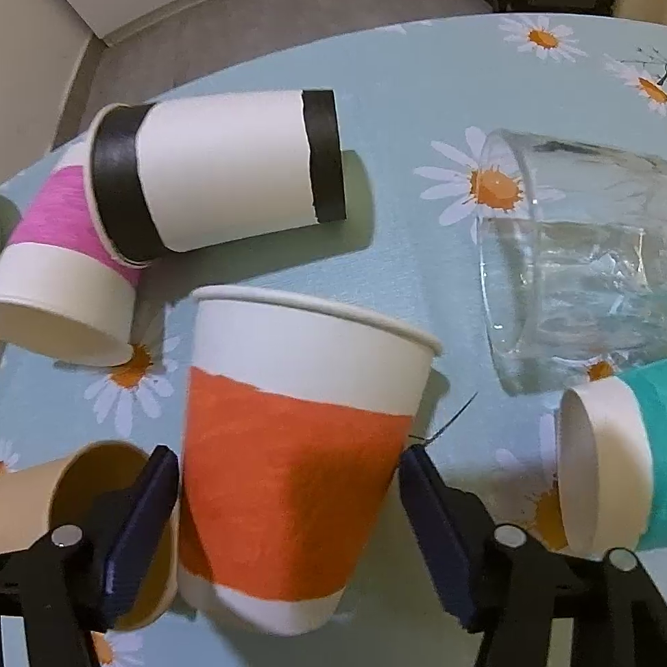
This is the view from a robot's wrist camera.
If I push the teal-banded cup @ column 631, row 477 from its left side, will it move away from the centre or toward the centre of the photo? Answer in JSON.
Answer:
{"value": "away from the centre"}
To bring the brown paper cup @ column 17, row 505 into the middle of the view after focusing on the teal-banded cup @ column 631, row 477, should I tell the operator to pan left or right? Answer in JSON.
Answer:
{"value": "left"}
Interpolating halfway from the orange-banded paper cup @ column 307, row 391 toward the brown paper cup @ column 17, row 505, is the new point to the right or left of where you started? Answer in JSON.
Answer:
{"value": "left"}
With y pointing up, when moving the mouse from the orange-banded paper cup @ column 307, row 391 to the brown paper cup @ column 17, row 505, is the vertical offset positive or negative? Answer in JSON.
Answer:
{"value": "negative"}
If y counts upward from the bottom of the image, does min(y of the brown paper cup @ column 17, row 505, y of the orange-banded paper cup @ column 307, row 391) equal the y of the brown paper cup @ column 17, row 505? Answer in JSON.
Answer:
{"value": "yes"}
